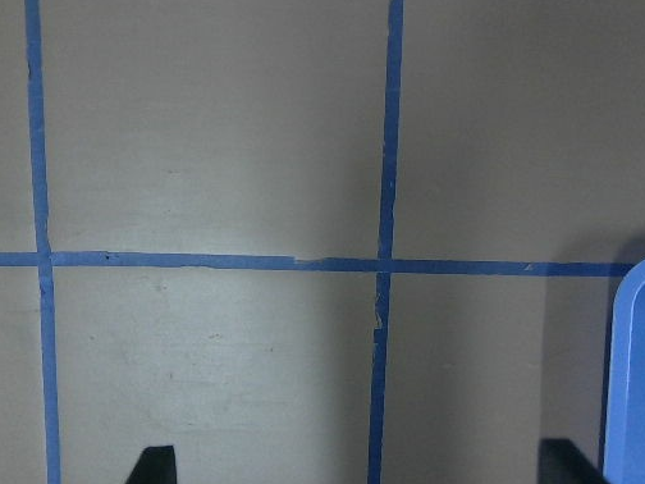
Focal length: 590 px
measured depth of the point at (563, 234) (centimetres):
42.2
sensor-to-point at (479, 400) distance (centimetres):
44.0
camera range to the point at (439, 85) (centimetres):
40.4
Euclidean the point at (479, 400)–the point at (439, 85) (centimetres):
22.8
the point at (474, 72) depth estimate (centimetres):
40.4
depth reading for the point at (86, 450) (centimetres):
43.7
